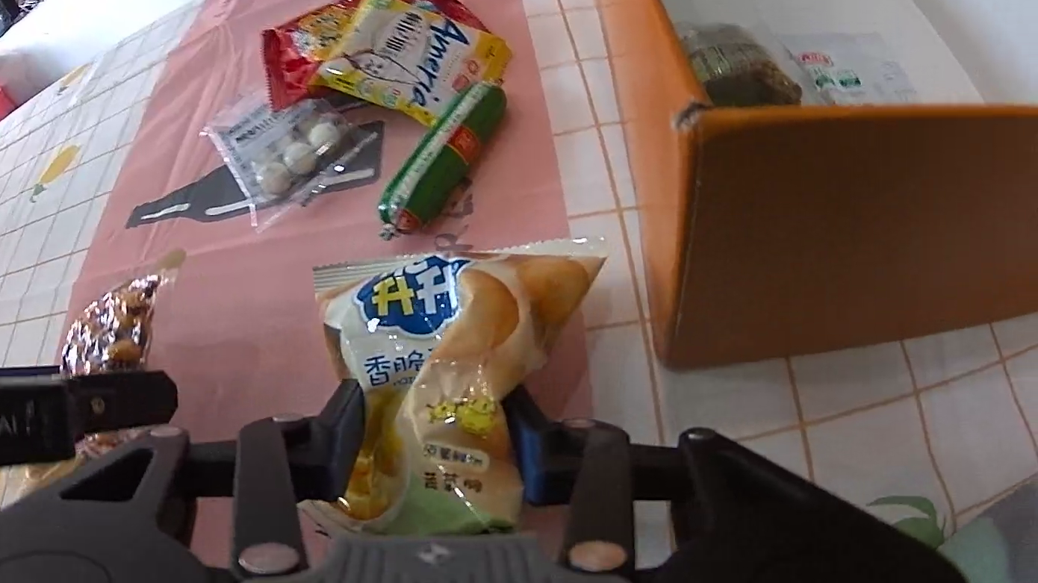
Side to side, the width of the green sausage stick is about 23 mm.
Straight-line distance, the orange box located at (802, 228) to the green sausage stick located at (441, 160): 154 mm.
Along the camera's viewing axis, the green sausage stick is 233 mm out.
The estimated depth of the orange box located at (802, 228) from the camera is 106 mm.
